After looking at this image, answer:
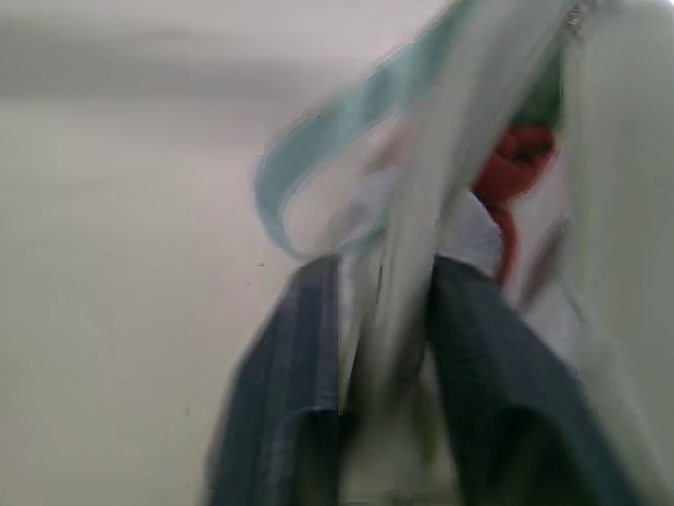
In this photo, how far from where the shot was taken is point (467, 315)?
0.225ft

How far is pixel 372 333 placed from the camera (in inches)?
3.04

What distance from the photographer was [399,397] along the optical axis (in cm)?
8.0

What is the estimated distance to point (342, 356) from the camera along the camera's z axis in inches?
2.52

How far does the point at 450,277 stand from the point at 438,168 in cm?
2.1

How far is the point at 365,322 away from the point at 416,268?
1.3 cm

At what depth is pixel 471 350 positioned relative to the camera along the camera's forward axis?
2.58 inches

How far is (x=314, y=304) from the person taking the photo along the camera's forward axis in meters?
0.07

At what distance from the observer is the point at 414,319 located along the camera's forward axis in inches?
3.07

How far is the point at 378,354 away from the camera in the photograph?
77 millimetres

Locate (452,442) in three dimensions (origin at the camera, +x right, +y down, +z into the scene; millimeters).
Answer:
(18, 29, 70)

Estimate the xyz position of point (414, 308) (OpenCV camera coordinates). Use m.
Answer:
(0.013, 0.009, 0.078)

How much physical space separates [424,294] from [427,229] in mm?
11

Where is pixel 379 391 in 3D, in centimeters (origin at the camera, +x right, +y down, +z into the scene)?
(0.7, 2.3, 7.8)

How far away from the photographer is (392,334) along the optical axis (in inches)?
3.04
